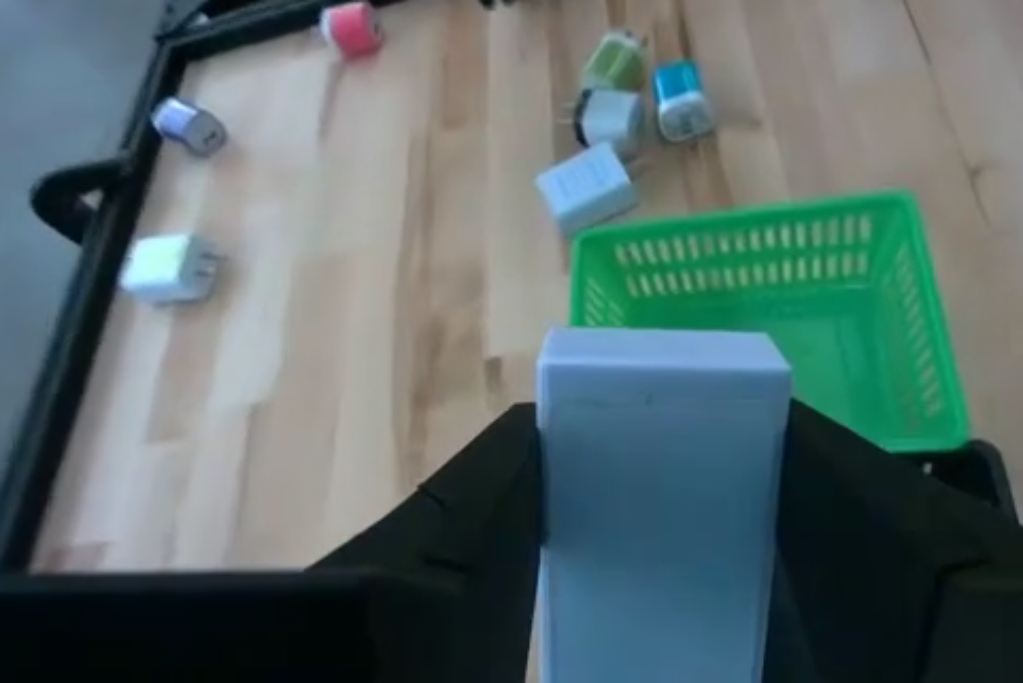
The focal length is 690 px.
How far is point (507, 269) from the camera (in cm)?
39.8
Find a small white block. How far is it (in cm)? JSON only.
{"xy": [171, 260], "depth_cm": 43.2}
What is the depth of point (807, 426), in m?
0.093
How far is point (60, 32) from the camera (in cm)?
248.9
